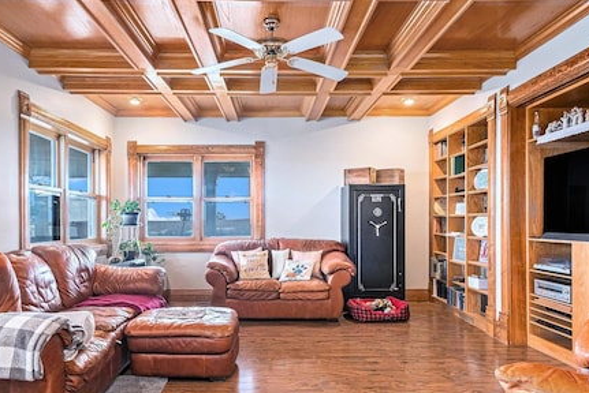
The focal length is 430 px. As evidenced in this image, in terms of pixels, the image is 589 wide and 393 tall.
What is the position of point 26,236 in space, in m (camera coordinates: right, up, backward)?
(-2.48, -0.37, -3.83)

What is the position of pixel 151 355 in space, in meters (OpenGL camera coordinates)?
(-1.06, -1.18, -3.07)

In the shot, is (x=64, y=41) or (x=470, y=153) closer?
(x=64, y=41)

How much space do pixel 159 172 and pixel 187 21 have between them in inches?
140

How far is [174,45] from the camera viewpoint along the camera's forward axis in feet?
12.8

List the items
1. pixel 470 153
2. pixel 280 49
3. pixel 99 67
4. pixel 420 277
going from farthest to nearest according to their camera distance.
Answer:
pixel 420 277 > pixel 470 153 > pixel 99 67 > pixel 280 49

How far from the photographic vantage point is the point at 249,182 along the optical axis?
6.39m

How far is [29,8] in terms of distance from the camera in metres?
3.15

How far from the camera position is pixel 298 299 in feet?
16.3

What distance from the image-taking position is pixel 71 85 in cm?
457

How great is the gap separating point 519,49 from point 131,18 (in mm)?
3375

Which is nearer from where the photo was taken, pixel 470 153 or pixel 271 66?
pixel 271 66

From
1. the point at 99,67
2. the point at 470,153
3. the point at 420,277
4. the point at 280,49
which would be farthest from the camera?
the point at 420,277

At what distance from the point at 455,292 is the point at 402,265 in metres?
0.71

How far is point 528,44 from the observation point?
4009 millimetres

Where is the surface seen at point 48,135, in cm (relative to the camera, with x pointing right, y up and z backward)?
(-260, 64, -447)

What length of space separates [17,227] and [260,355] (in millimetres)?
2450

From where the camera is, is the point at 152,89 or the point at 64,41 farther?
the point at 152,89

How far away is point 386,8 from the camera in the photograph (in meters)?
3.29

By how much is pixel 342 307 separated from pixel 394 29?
2990 millimetres

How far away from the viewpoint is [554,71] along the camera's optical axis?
3.70m

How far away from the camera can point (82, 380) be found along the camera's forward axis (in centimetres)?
229

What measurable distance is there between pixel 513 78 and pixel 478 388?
9.51ft
